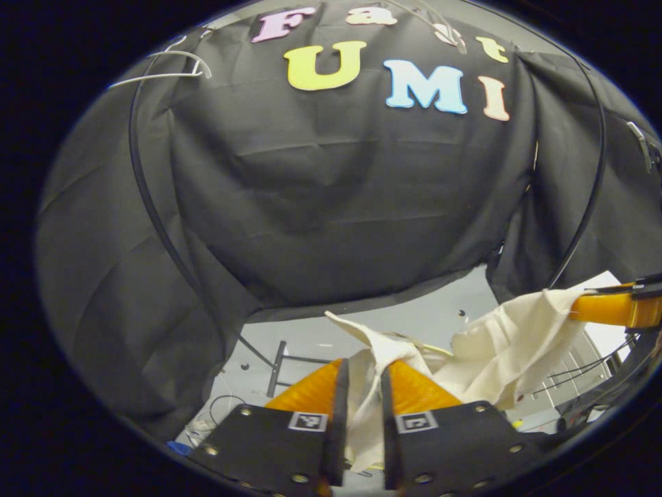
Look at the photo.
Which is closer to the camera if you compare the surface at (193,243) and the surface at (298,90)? the surface at (298,90)
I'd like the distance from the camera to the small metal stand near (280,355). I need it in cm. I'd say 92.8 centimetres.
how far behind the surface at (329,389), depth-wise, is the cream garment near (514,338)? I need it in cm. 5.2 centimetres, approximately.
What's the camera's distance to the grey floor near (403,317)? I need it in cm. Its depth is about 104.3 centimetres.
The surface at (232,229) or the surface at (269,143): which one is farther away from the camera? The surface at (232,229) lies farther out.
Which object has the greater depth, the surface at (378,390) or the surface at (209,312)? The farther one is the surface at (209,312).
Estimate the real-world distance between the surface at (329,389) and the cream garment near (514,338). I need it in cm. My estimate is 19.5 centimetres.
